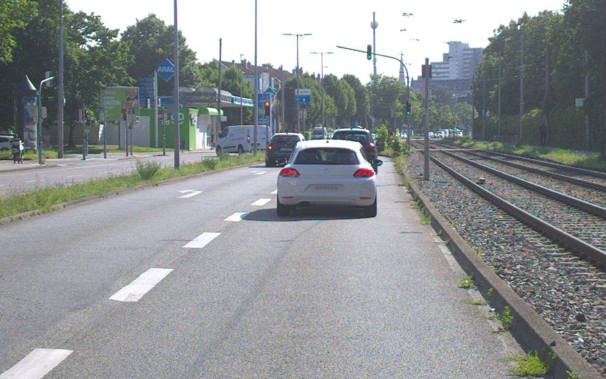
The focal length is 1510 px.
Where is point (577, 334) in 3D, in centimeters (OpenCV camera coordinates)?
(199, 105, 1089)

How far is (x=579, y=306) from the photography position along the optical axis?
1259cm

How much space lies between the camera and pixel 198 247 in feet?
63.9

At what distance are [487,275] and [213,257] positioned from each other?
392 cm

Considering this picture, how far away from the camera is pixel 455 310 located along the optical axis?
12.9 m

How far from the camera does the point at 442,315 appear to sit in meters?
12.8

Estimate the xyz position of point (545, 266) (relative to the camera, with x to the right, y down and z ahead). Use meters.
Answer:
(2.69, 0.84, 16.66)

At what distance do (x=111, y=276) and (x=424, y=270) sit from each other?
3.46 m

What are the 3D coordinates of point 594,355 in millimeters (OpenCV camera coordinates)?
(1915, 1084, 9876)

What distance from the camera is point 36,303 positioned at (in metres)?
13.4

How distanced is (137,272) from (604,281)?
486 centimetres

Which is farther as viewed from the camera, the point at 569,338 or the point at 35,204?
the point at 35,204

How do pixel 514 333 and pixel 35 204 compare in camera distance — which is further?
pixel 35 204

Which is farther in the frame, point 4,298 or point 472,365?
point 4,298

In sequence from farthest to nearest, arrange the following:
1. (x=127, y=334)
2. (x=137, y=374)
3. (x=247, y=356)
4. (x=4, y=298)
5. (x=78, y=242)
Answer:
1. (x=78, y=242)
2. (x=4, y=298)
3. (x=127, y=334)
4. (x=247, y=356)
5. (x=137, y=374)

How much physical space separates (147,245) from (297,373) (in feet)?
33.3

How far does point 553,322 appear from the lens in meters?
11.6

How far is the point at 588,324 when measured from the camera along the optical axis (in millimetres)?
11532

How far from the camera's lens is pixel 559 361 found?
32.3 feet

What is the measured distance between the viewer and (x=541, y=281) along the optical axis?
48.4 ft

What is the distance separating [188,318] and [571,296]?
3.46 m

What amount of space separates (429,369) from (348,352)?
0.85 m

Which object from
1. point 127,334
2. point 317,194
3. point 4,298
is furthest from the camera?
point 317,194
